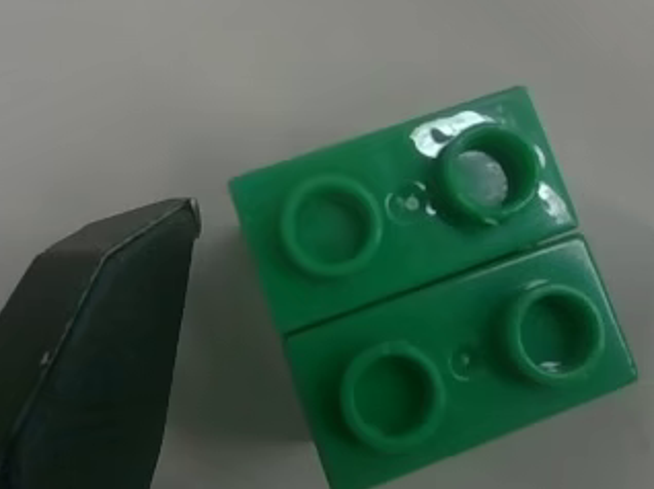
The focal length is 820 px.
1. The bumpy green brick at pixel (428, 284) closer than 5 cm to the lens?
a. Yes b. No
b
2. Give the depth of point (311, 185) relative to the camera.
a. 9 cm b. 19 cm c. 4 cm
a
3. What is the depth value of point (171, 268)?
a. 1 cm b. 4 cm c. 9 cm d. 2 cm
c
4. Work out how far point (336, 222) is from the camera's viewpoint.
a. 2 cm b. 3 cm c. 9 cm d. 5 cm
c
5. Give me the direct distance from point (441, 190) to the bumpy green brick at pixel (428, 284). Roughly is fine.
1 cm
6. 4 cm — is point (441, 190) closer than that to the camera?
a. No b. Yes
a
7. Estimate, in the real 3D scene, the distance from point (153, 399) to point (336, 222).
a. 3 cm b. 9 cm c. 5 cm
a
